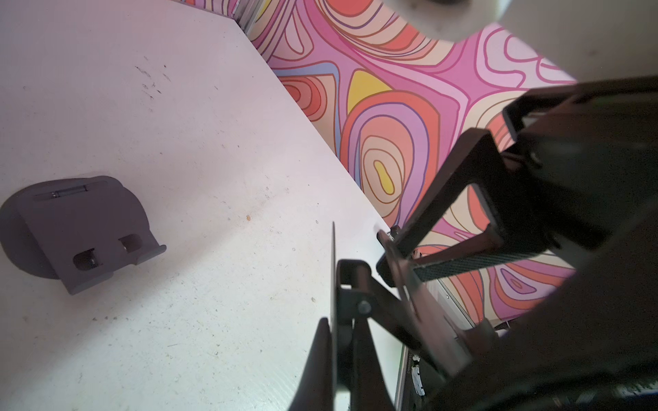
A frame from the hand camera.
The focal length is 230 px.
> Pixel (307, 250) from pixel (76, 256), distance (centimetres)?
roughly 24.1 centimetres
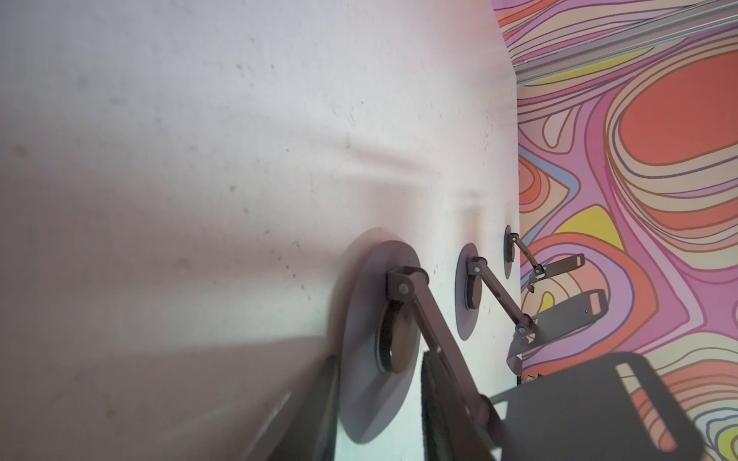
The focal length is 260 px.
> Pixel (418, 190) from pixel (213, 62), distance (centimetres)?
roughly 11.9 centimetres
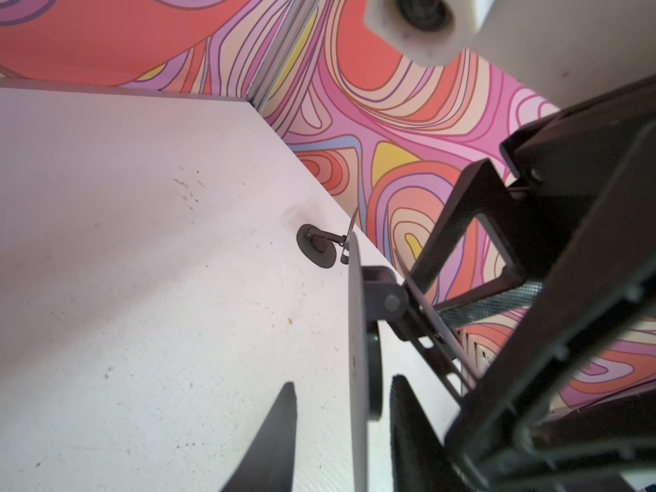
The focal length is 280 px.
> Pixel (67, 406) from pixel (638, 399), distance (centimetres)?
roughly 29.7 centimetres
